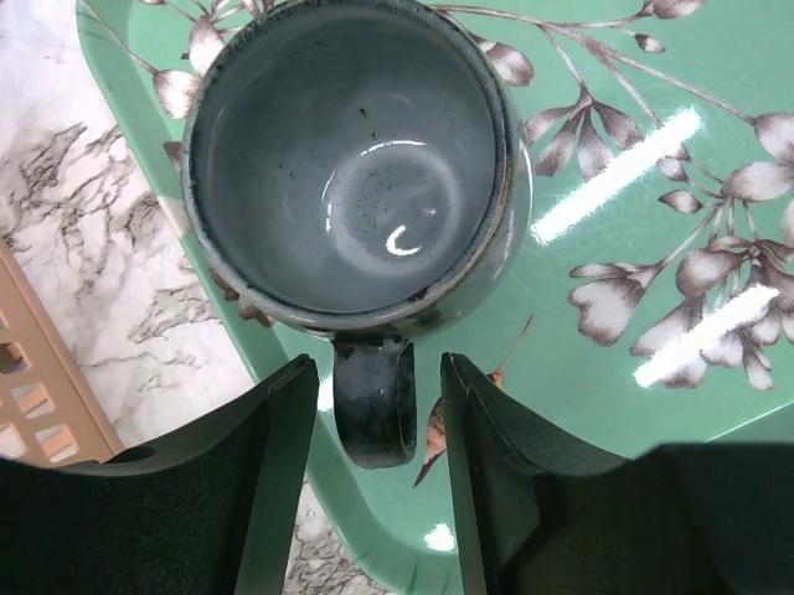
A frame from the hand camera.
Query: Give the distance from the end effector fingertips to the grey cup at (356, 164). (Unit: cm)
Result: The grey cup is 6.1 centimetres away.
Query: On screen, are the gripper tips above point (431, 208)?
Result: No.
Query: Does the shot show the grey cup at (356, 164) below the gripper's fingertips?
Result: No.
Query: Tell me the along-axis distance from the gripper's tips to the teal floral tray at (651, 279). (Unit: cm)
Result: About 4.4 centimetres, forward only.
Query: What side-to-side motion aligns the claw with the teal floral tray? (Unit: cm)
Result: Approximately 10.4 centimetres to the right.
